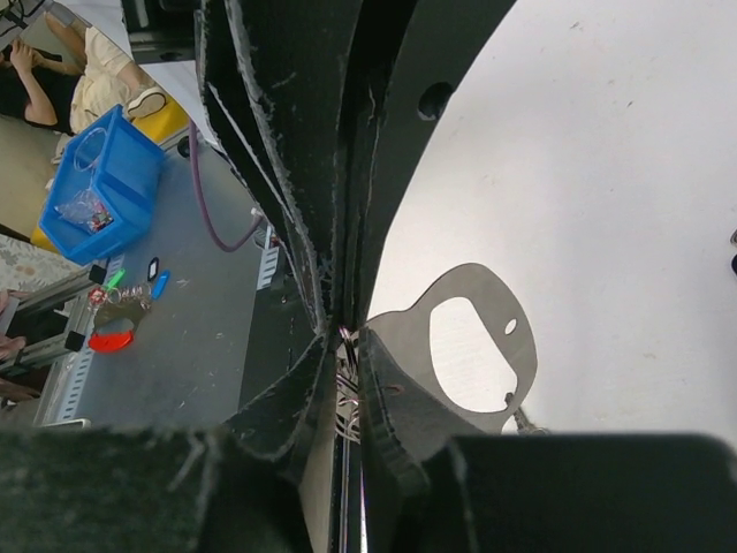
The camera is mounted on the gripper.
Query: I need the width of the blue bin @ (111, 158).
A. 247 millimetres
B. 176 millimetres
Result: A
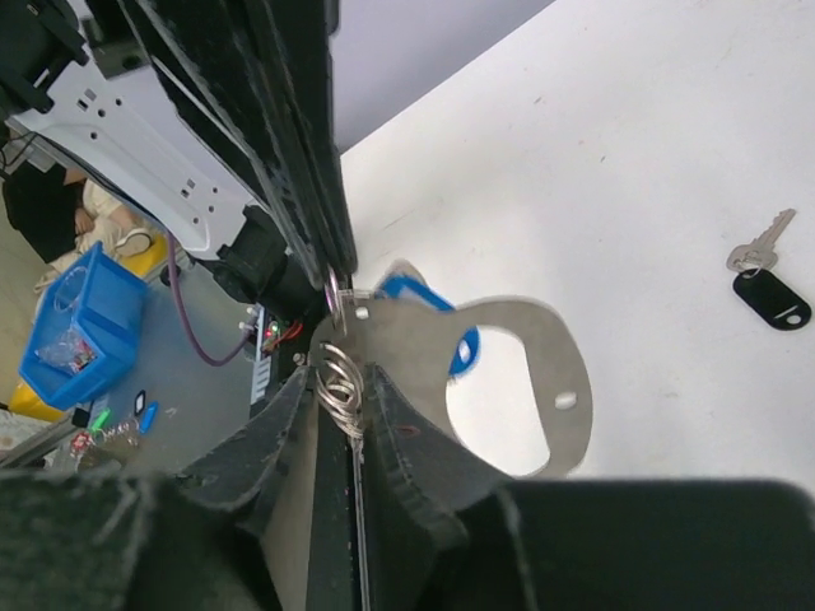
Query: I need the width of the blue plastic crate @ (94, 299).
A. 347 millimetres
B. 243 millimetres
Result: B
